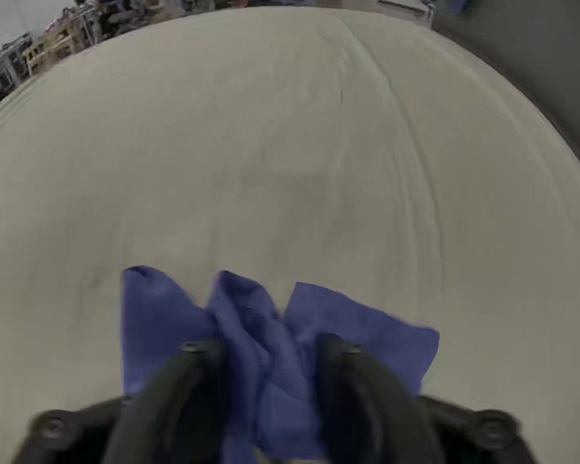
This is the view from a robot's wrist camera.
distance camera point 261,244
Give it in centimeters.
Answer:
13.7cm
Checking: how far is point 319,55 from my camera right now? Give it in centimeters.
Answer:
28.6cm
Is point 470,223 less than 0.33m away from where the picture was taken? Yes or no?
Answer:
Yes
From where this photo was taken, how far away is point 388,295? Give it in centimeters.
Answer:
12.3cm
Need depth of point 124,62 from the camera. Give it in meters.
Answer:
0.322m
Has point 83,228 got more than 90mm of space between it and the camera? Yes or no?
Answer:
Yes
